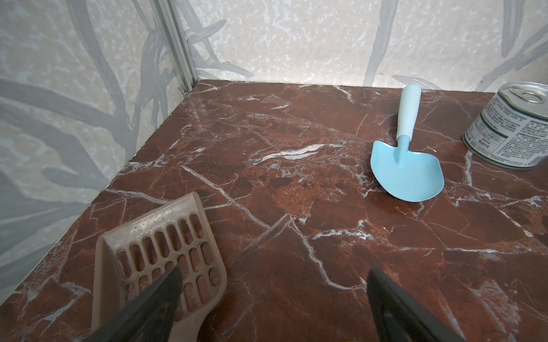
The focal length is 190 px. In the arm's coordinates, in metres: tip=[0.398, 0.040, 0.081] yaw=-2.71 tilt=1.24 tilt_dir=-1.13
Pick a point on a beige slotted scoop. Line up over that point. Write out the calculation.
Beige slotted scoop: at (165, 246)
Going straight down, the gripper lands at: (275, 313)
Offset right in the image ≈ -0.100 m
Offset up in the image ≈ 0.049 m
Image right, in the arm's axes = (cos(yaw), sin(yaw)) = (cos(-2.71), sin(-2.71)) = (-0.908, -0.418)
Image up, in the arm's axes = (-sin(yaw), cos(yaw)) = (0.418, -0.908)
Move = offset right × image right + offset up × image up = -0.100 × (-0.908, -0.418) + 0.049 × (0.418, -0.908) = (0.111, -0.003) m
Target = tip + move = (0.398, 0.040) + (0.111, -0.003) = (0.509, 0.037) m
Distance to move = √(0.111² + (-0.003)²) = 0.111 m
Lined up already (within 0.02 m)? 0.111 ≥ 0.02, so no
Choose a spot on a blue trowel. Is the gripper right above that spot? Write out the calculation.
Blue trowel: at (406, 165)
Going straight down, the gripper lands at: (275, 313)
Offset right in the image ≈ 0.152 m
Offset up in the image ≈ 0.126 m
Image right, in the arm's axes = (cos(yaw), sin(yaw)) = (cos(-2.71), sin(-2.71)) = (-0.908, -0.418)
Image up, in the arm's axes = (-sin(yaw), cos(yaw)) = (0.418, -0.908)
Move = offset right × image right + offset up × image up = 0.152 × (-0.908, -0.418) + 0.126 × (0.418, -0.908) = (-0.085, -0.178) m
Target = tip + move = (0.398, 0.040) + (-0.085, -0.178) = (0.313, -0.138) m
Distance to move = √((-0.085)² + (-0.178)²) = 0.197 m
Lined up (within 0.02 m)? 0.197 ≥ 0.02, so no
